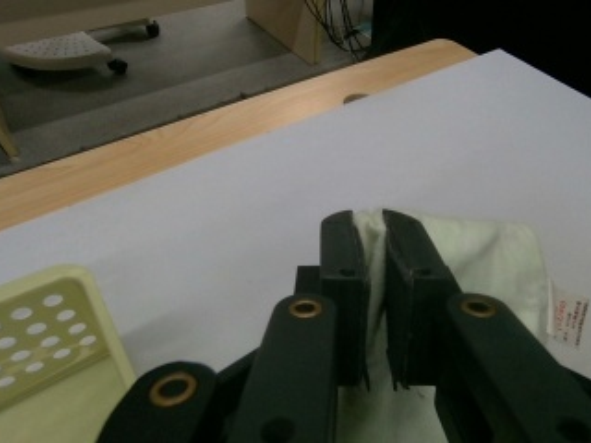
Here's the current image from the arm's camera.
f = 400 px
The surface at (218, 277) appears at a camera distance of 12 in.
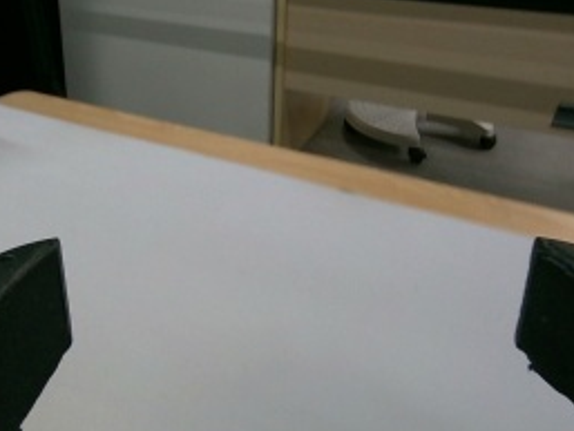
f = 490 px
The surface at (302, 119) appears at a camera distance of 71 in.
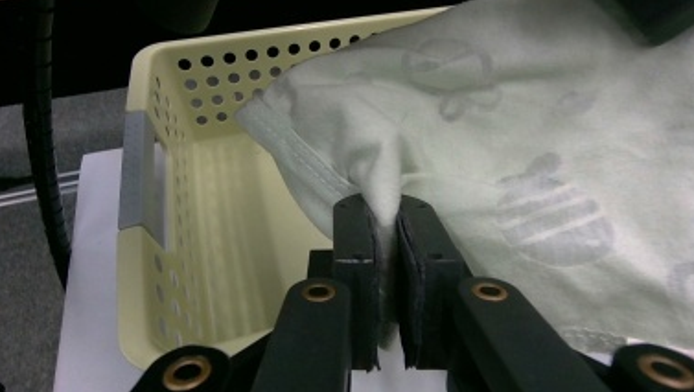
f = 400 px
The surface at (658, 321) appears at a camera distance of 4 in.
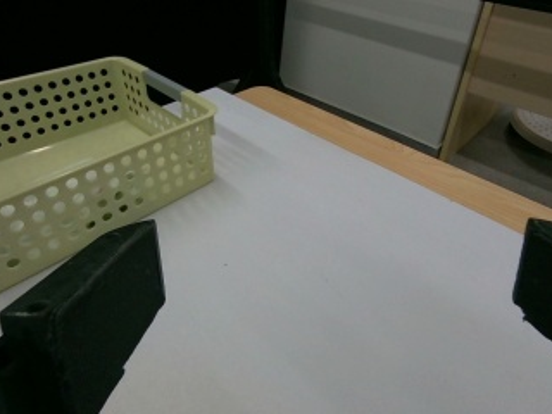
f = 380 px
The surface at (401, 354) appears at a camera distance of 10 in.
